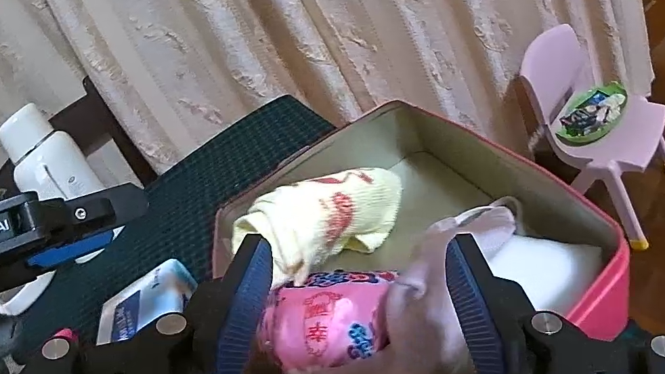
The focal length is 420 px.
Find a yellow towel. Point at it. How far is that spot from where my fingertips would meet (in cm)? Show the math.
Where the fingertips would meet: at (365, 250), depth ≈ 12.9 cm
Yellow towel: at (308, 221), depth ≈ 21.6 cm
Ahead = object depth − fingertip depth = 21.6 − 12.9 = 8.7 cm
Right of the fingertips ≈ -2.9 cm
Down from the fingertips ≈ 0.9 cm
Distance = √(ahead² + right² + down²) = √(8.7² + (-2.9)² + 0.9²) = 9.2 cm
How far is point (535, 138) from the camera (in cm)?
113.1
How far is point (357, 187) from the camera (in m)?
0.25
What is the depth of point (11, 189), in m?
0.66
